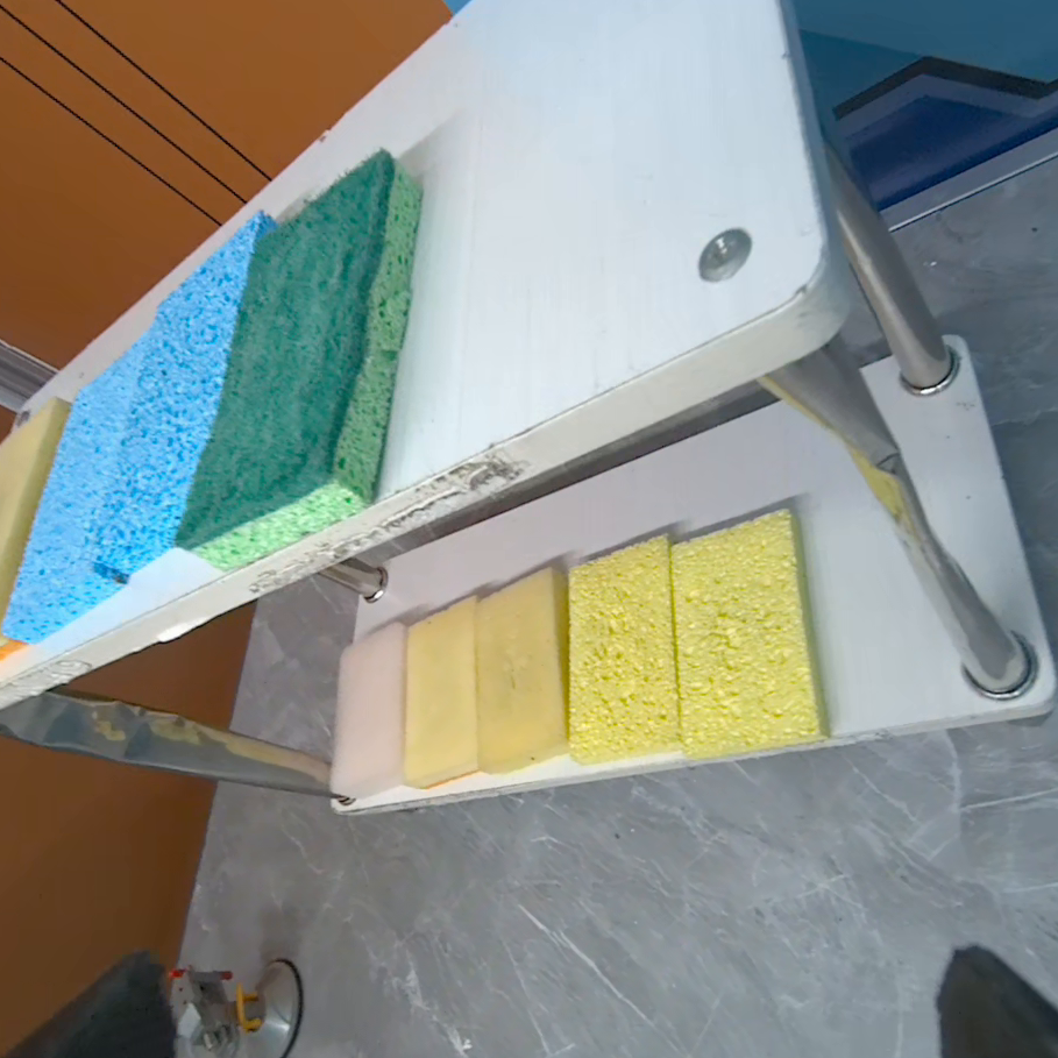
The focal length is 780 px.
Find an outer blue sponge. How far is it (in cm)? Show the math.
Location: (178, 356)
Edges: (113, 578), (209, 258)
Size in the image = sqrt((209 - 113)^2 + (578 - 258)^2) = 334 px
Actual size ≈ 12.7 cm
Depth = focal length * actual size / size in the image = 780 * 12.7 / 334 = 29.7 cm
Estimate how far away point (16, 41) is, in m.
0.533
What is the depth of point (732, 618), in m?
0.434
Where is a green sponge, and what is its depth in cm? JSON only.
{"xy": [295, 449], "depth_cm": 20.7}
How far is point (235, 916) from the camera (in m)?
0.744
